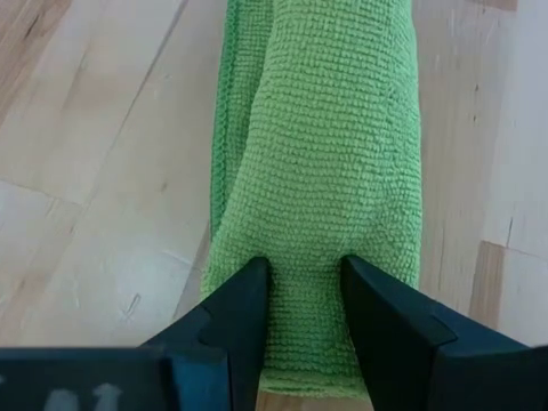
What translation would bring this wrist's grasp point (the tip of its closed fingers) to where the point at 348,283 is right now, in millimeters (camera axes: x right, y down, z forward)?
(12, 0, -13)

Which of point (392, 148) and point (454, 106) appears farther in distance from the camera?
point (454, 106)

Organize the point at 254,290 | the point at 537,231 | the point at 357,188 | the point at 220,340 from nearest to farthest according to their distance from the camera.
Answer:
the point at 220,340 < the point at 254,290 < the point at 357,188 < the point at 537,231

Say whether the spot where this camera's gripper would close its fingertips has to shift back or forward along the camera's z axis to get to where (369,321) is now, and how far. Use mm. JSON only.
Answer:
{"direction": "back", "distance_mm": 27}

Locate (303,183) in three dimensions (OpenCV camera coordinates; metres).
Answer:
(0.008, -0.006, 0.103)

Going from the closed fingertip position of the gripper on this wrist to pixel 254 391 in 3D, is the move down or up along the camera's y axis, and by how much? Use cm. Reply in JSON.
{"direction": "down", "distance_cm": 2.2}

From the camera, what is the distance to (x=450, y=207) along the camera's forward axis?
128mm

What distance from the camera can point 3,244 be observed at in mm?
121

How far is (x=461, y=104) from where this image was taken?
13.9 centimetres

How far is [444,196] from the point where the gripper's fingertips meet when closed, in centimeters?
6.0

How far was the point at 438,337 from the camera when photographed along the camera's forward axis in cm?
6.1

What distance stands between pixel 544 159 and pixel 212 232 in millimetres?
121

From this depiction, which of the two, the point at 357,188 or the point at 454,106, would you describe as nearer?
the point at 357,188

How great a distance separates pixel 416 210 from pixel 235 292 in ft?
0.20

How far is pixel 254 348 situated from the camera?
0.262 feet

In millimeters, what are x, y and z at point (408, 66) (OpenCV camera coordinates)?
(41, -42, 113)

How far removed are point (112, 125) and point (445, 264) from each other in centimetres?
12.6

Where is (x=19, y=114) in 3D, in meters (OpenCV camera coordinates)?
(-0.094, -0.034, 0.134)

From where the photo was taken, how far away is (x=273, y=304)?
0.335ft

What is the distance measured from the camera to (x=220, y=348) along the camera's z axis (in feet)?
0.19

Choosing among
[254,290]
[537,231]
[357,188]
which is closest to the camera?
[254,290]

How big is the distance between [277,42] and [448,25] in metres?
0.08

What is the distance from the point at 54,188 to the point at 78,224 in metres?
0.02

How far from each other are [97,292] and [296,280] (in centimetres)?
6.5

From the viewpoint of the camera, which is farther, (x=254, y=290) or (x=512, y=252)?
(x=512, y=252)

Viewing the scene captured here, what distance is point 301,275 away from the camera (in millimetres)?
102

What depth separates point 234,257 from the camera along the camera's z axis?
0.10 m
